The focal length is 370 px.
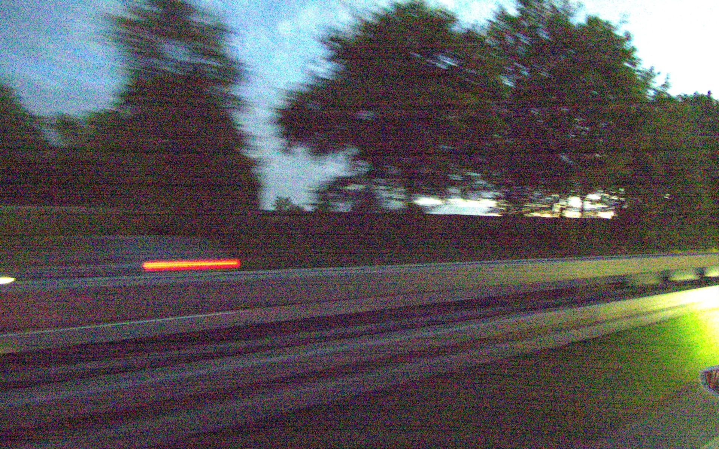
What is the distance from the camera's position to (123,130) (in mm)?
13367

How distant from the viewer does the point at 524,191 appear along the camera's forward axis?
83.7ft

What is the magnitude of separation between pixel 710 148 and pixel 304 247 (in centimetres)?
4429

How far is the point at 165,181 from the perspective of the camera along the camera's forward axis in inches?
541

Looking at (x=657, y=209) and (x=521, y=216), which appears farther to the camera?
(x=657, y=209)

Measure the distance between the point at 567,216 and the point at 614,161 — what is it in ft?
17.0

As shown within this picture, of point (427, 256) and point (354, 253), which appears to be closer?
point (354, 253)

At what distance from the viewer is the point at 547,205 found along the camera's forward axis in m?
28.4

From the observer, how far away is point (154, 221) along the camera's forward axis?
1326cm

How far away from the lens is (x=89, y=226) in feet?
46.6

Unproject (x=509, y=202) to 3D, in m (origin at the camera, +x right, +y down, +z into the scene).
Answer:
(9.84, -1.55, 24.55)

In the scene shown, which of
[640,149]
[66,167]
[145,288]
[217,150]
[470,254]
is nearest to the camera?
[145,288]

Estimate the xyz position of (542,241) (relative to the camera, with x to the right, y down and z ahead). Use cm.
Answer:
(1332, 98, 2719)

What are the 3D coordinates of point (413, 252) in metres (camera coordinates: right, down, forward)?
(2.81, 1.34, 20.25)

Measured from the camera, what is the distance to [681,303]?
191 inches

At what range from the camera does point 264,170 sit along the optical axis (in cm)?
1675

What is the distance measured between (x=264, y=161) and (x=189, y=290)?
10.0m

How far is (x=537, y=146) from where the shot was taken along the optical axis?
2461 centimetres

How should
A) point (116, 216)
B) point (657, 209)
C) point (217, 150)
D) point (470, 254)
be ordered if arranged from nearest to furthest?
point (217, 150) < point (116, 216) < point (470, 254) < point (657, 209)

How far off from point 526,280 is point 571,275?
0.72 meters

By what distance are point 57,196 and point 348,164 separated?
1419cm

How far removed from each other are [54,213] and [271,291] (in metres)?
10.7
